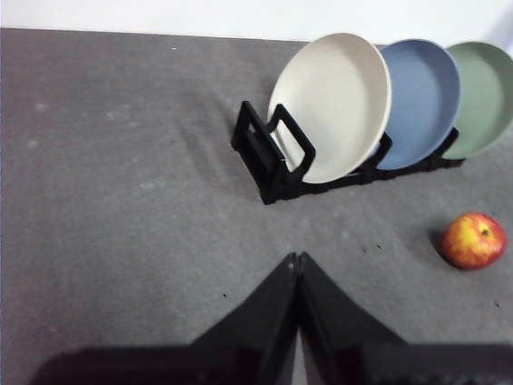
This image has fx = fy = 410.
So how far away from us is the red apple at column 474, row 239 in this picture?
0.519 m
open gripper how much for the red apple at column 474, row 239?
0.080 m
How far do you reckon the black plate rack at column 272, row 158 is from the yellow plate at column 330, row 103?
0.117 m
